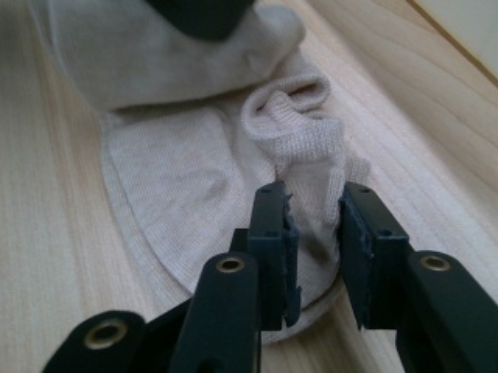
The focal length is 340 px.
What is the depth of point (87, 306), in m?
0.110
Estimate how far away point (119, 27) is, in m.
0.100
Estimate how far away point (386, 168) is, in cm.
12.4
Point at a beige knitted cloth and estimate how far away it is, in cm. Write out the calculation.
Position in the image: (195, 151)
Edges: (108, 188), (320, 103)
Size in the image = √((320 - 108)² + (188 - 103)²) = 228 px
Real size ≈ 8.4 cm
Distance from the camera = focal length × real size / size in the image = 340 × 8.4 / 228 = 12.5 cm
